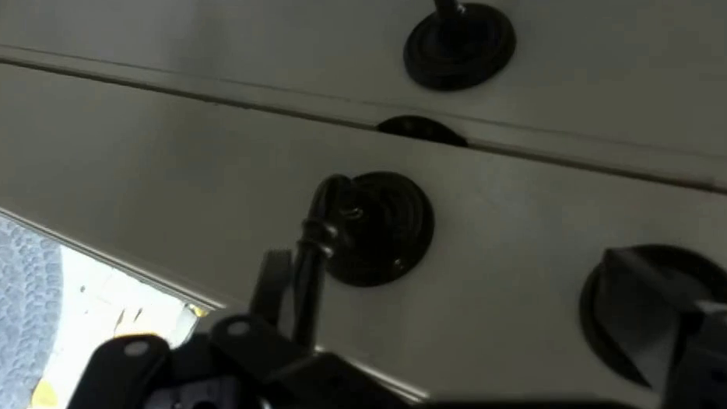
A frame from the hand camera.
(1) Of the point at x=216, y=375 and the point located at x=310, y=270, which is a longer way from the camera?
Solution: The point located at x=310, y=270, it's more distant.
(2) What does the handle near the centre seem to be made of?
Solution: It seems to be made of dark metal.
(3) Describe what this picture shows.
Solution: A tilted close-up of pale panels fitted with dark handles on round backing plates, with black gripper parts along the bottom and a bright patch at the lower left.
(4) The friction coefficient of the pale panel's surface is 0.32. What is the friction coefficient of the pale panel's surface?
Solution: The friction coefficient is 0.32.
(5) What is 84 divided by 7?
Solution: 84 divided by 7 is 12.
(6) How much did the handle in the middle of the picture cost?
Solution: Can't tell from the photo.
